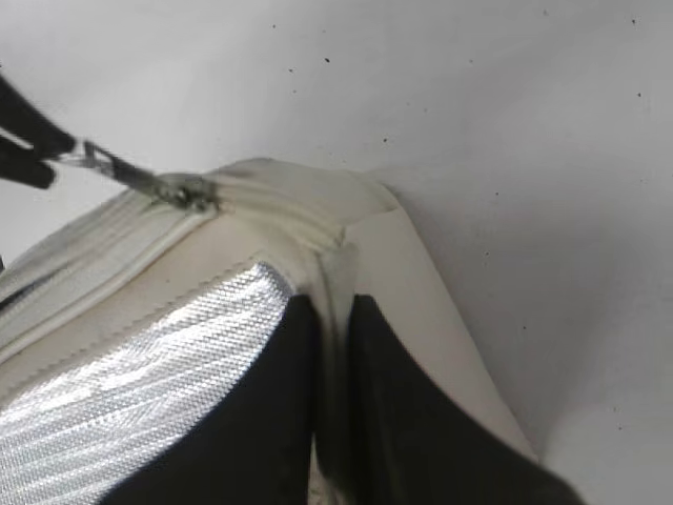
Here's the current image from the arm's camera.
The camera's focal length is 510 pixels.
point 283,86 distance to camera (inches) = 9
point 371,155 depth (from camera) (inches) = 9
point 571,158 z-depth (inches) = 8
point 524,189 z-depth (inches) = 8
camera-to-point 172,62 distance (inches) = 9
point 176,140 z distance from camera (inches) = 10
